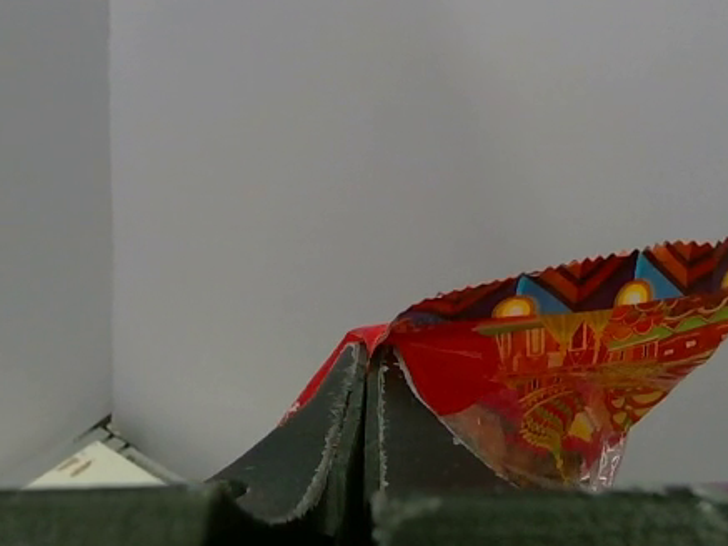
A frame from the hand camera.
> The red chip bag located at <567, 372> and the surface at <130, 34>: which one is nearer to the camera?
red chip bag located at <567, 372>
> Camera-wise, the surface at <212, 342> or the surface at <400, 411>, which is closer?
surface at <400, 411>
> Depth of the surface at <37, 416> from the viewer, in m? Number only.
0.836
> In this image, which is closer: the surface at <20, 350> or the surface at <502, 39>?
surface at <502, 39>
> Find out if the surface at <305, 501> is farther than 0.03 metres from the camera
Yep.
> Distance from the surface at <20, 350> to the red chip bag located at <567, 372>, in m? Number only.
0.773
